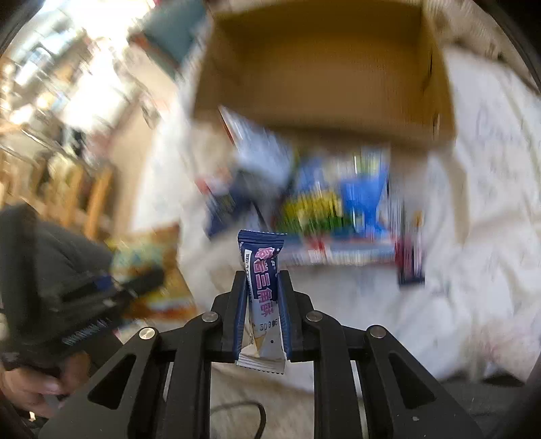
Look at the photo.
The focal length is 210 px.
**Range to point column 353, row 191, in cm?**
17.1

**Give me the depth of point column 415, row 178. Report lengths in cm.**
20.3

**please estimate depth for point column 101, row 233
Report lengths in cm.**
119.8

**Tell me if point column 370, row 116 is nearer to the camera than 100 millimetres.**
no

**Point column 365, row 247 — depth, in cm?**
16.1

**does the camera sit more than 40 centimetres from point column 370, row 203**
no

